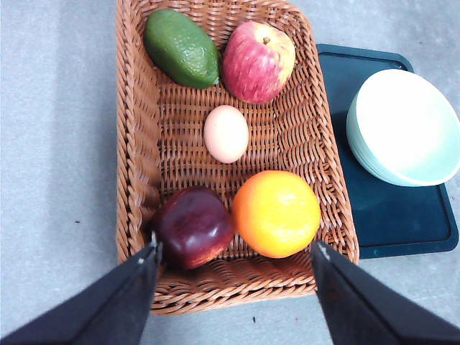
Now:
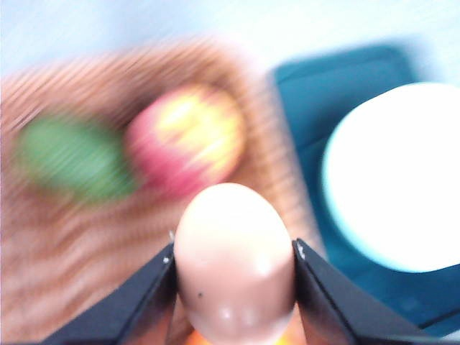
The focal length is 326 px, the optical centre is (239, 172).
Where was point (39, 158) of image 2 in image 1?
[165, 30]
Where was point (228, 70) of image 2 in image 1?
[295, 22]
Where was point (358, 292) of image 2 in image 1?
on the gripper
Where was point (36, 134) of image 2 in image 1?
[167, 14]
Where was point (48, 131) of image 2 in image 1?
[175, 15]
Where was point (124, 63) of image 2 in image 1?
out of view
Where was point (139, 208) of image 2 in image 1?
[207, 102]
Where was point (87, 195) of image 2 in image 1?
[186, 69]
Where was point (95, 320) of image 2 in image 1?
on the gripper
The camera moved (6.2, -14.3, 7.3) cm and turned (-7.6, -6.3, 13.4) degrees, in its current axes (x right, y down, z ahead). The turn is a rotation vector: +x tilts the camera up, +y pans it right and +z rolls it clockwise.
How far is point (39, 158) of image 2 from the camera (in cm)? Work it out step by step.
Same point in image 1: (165, 30)
Lens distortion: small
With the camera's turn undone = (165, 30) rotated by (7.6, 6.3, -13.4) degrees = (161, -2)
Disparity in y = -2 - 158 = -160 px
Pixels from centre = -2 - 172 = -174 px
Depth = (focal length × move down - pixels from centre × move ahead) / disparity = (326 × (-14.3) - (-174) × 7.3) / (-160) = (-4661.8 - (-1270.2)) / (-160) = -3391.6 / (-160) = 21.2 cm
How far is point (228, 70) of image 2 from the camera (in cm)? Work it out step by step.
Same point in image 1: (295, 22)
Lens distortion: small
With the camera's turn undone = (295, 22) rotated by (7.6, 6.3, -13.4) degrees = (293, -52)
Disparity in y = -52 - 70 = -122 px
Pixels from centre = -52 - 172 = -224 px
Depth = (focal length × move down - pixels from centre × move ahead) / disparity = (326 × (-14.3) - (-224) × 7.3) / (-122) = (-4661.8 - (-1635.2)) / (-122) = -3026.6 / (-122) = 24.8 cm
